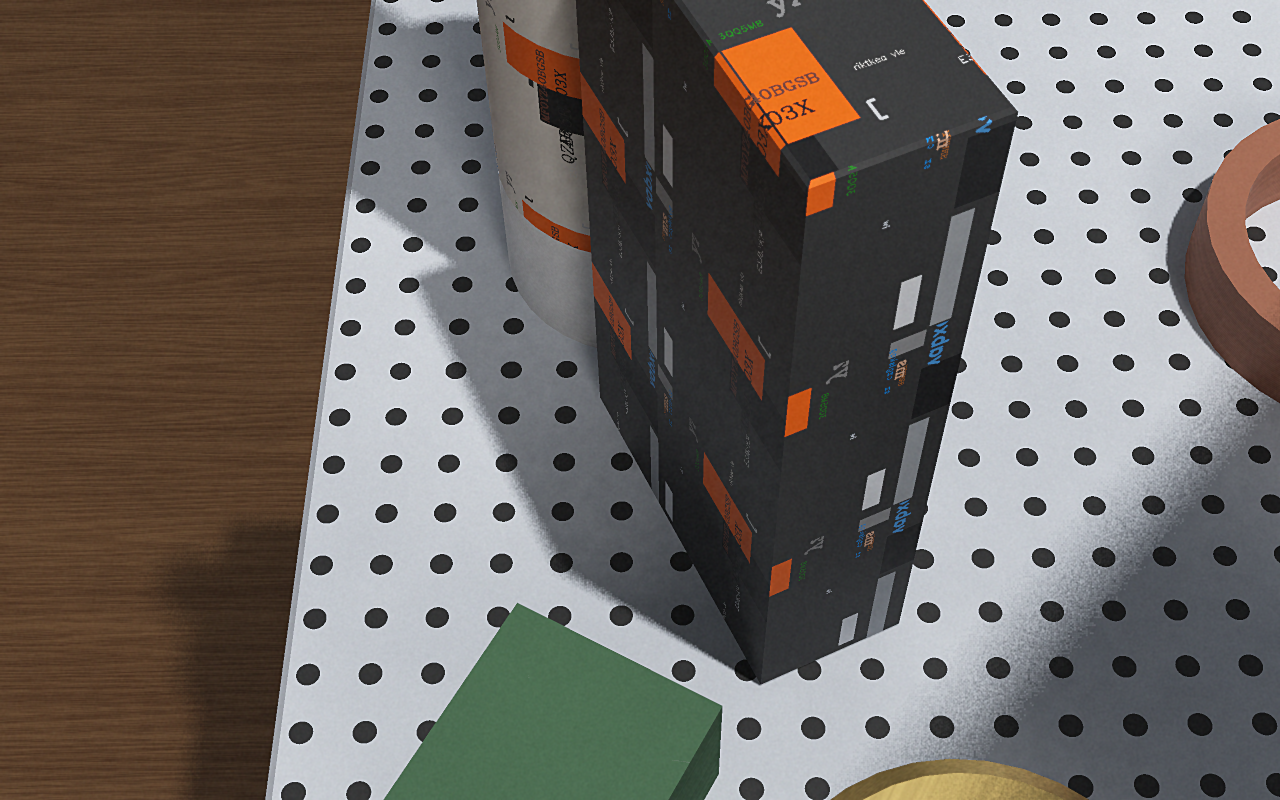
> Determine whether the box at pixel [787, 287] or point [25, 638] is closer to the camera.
the box at pixel [787, 287]
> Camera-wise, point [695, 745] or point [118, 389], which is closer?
point [695, 745]
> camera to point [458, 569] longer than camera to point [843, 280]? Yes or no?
yes
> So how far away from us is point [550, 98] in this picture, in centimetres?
approximately 38.5 centimetres
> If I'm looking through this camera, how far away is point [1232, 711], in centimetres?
approximately 39.2 centimetres
